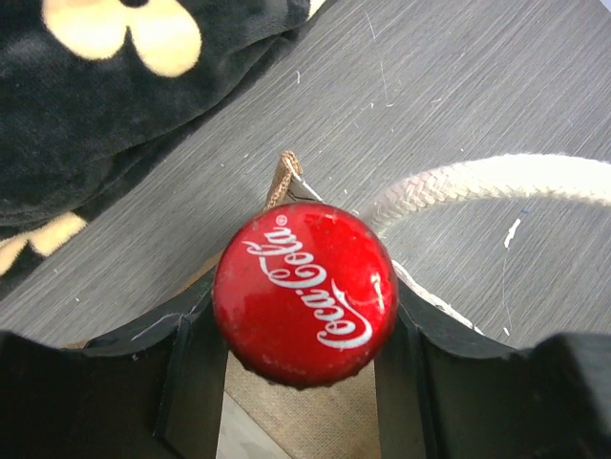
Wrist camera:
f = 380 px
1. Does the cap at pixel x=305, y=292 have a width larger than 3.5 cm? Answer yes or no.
yes
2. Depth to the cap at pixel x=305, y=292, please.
8.9 cm from the camera.
